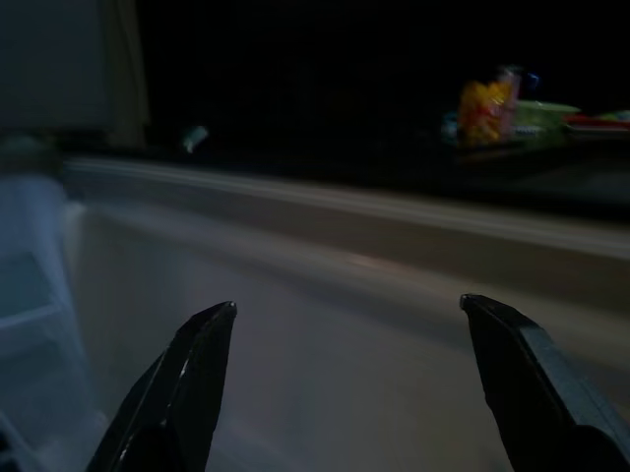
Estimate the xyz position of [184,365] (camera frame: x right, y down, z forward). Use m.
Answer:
(-0.026, 0.027, 0.079)

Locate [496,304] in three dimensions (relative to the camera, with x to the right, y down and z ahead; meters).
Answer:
(0.045, 0.018, 0.097)

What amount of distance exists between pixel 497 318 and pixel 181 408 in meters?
0.07

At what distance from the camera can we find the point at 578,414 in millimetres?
65

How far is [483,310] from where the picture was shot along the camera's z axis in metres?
0.10

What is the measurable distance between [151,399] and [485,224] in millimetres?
146

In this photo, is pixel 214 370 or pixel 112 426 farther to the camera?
pixel 214 370

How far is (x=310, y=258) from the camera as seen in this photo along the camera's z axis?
232mm

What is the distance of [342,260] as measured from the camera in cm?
22.0

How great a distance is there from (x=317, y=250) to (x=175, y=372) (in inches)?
6.14

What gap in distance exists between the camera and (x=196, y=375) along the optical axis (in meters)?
0.08

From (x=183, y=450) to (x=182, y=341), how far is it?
0.02m

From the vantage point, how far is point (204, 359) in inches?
3.40

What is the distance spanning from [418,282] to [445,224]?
32 mm

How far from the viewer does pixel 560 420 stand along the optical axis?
0.220 ft

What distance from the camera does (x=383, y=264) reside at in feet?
0.67

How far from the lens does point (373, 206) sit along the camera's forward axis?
20.0 cm

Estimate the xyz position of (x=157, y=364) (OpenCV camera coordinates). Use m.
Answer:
(-0.033, 0.027, 0.081)
